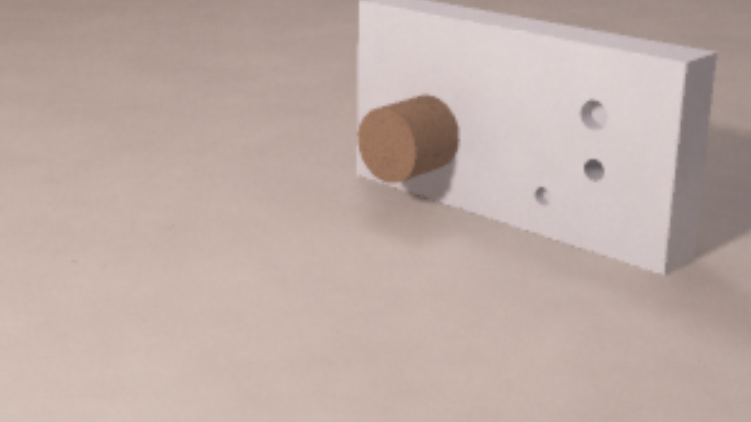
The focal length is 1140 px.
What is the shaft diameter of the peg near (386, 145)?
3 centimeters

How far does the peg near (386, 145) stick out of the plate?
3 centimeters

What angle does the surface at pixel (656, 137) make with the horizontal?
90°

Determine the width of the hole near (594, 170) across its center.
1 centimeter

